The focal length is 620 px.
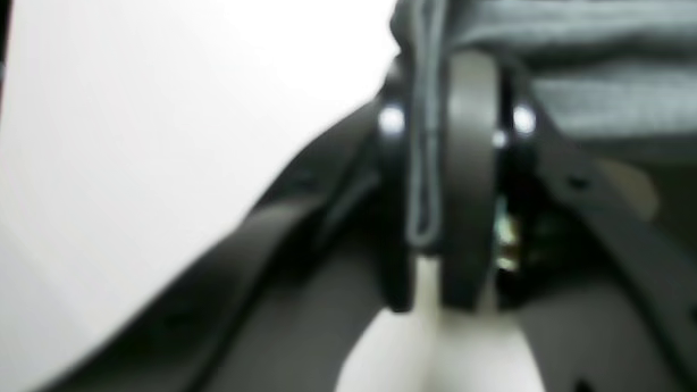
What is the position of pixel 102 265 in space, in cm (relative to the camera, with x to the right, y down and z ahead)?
(-9.0, 2.5, 25.2)

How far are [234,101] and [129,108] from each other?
1.78 inches

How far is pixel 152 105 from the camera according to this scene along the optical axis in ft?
0.80

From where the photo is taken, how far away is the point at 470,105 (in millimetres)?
96

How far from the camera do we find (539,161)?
0.09 m

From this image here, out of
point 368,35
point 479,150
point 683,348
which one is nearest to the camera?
point 683,348

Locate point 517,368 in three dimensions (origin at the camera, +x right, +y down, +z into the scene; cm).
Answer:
(5.2, 5.2, 18.9)

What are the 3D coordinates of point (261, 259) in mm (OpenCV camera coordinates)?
(-9, 7, 74)

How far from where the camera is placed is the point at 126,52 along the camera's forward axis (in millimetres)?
249

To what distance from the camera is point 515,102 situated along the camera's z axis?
9.9 centimetres

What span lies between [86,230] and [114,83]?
0.186ft

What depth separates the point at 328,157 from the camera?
0.09 metres

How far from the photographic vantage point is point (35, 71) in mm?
266

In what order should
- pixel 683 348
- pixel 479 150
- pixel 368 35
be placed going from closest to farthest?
pixel 683 348, pixel 479 150, pixel 368 35

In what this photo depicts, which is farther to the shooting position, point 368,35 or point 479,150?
point 368,35

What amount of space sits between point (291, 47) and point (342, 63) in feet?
0.07

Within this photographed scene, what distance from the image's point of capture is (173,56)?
0.788 feet

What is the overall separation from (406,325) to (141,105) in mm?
130

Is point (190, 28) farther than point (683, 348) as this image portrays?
Yes

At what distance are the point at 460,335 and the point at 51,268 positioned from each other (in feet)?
0.53

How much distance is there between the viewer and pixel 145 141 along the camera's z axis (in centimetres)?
24.5

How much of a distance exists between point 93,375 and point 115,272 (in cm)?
19.8
